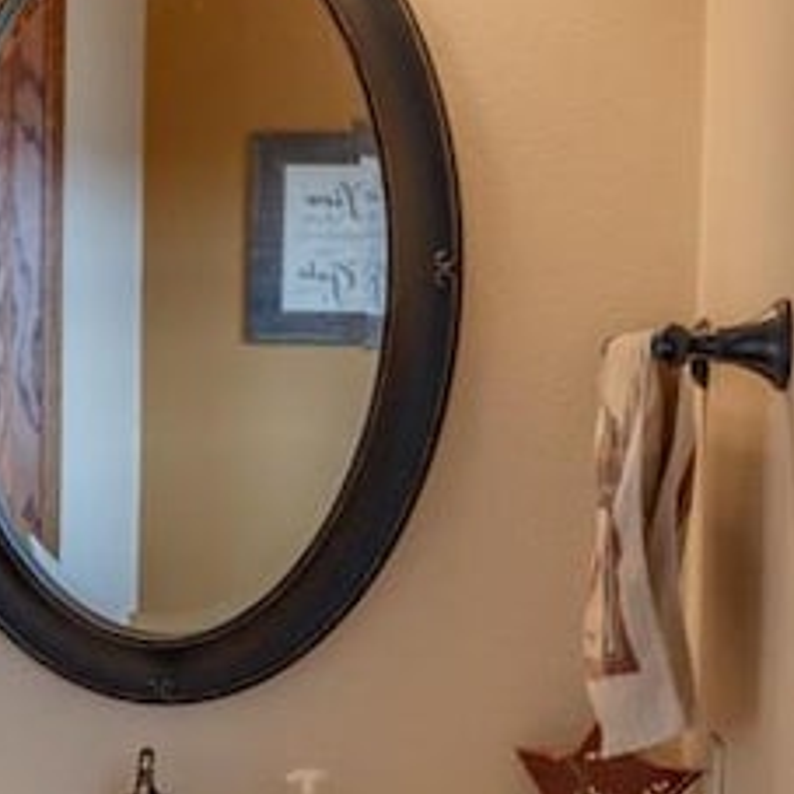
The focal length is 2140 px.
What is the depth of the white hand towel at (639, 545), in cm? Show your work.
Edge pixels: (644, 334), (636, 756)
Physical size ≈ 33.2 cm
Size in pixels = √((644 - 636)² + (756 - 334)²) = 422 px
Depth = focal length · physical size / size in pixels = 2140 · 33.2 / 422 = 168.4 cm
